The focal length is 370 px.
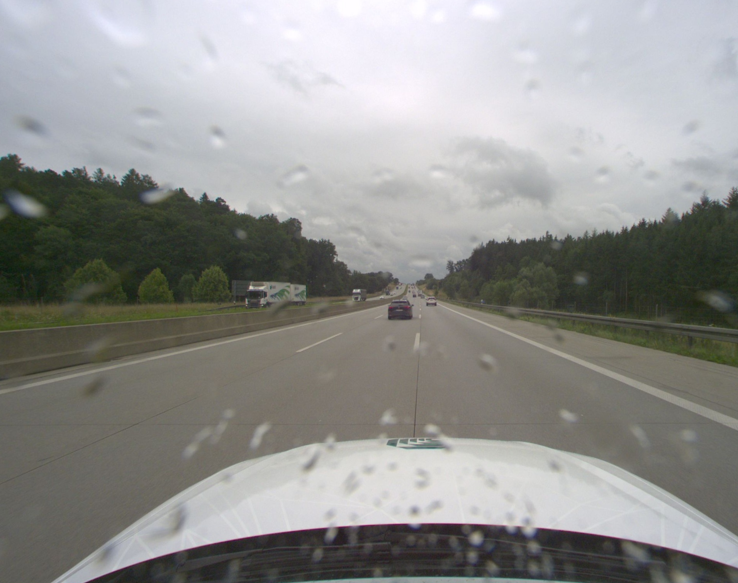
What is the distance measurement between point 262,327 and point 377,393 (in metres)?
16.0

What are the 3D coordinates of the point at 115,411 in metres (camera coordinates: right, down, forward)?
(-3.46, 1.65, 5.65)

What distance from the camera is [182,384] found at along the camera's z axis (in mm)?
7259

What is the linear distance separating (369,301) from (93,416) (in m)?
56.7

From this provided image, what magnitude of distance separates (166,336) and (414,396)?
35.3ft

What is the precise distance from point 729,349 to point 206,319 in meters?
17.4

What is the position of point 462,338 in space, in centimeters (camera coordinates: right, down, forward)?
(352, 172, 1346)

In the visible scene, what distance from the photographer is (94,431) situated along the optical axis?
4852 millimetres

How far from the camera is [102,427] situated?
4.96 m

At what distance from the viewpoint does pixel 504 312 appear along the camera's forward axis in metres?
31.3

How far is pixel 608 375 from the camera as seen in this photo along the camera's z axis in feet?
21.9

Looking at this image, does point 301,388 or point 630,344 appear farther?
point 630,344

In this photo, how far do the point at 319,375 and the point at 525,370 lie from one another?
4250mm

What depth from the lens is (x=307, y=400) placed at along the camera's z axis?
5777 millimetres

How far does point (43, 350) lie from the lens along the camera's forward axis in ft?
31.4

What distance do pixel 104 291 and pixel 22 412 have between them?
166 feet

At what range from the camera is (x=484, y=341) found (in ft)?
41.0

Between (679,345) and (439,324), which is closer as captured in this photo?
(679,345)

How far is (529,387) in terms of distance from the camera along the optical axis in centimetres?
599

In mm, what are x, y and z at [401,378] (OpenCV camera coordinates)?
(659, 1629, 7039)

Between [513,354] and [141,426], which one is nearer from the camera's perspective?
[141,426]

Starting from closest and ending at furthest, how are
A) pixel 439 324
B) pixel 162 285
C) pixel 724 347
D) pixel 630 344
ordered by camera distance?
1. pixel 724 347
2. pixel 630 344
3. pixel 439 324
4. pixel 162 285

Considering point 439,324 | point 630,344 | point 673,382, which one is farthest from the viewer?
point 439,324
